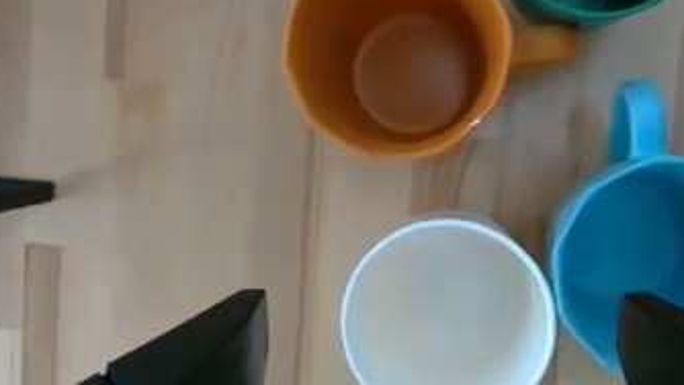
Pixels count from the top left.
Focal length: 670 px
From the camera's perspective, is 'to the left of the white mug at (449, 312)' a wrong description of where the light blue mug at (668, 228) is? yes
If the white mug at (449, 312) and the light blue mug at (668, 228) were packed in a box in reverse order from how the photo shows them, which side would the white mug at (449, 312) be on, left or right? right
